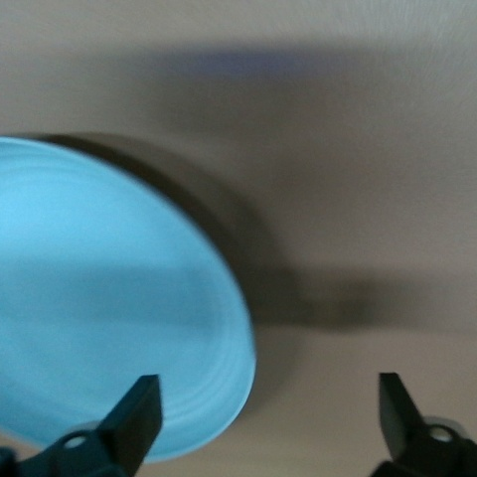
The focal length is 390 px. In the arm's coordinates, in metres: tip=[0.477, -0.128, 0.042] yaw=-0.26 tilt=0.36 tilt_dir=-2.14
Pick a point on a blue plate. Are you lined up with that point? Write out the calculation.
Blue plate: pixel (105, 288)
Going straight down, the gripper lands at: (285, 311)
Error right in the image ≈ -0.096 m
Error up in the image ≈ 0.012 m
Image right, in the arm's axes = (cos(yaw), sin(yaw)) = (cos(-0.26), sin(-0.26)) = (0.966, -0.257)
Image up, in the arm's axes = (-sin(yaw), cos(yaw)) = (0.257, 0.966)
Move = error right · image right + error up · image up = -0.096 · (0.966, -0.257) + 0.012 · (0.257, 0.966) = (-0.090, 0.036) m
Goal = tip + move = (0.477, -0.128) + (-0.090, 0.036) = (0.387, -0.092) m
Length of the move = √((-0.090)² + 0.036²) = 0.097 m
Lined up (within 0.02 m)? 0.097 ≥ 0.02, so no
